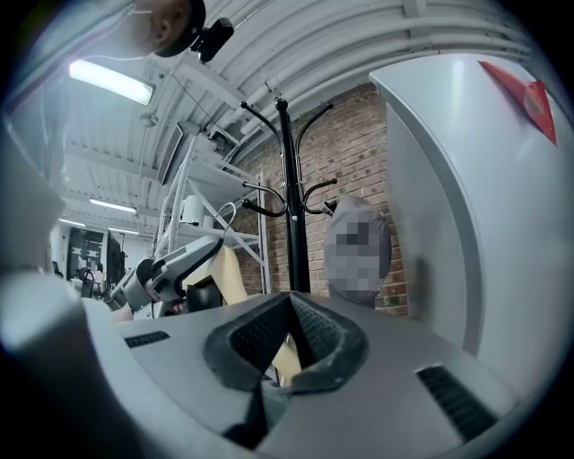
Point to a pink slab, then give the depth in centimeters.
There isn't a pink slab in this view.

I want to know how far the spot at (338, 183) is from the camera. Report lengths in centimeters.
The spot at (338, 183) lies at roughly 80.4 cm from the camera.

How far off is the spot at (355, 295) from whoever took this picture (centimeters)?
The z-distance from the camera to the spot at (355, 295) is 20.1 cm.

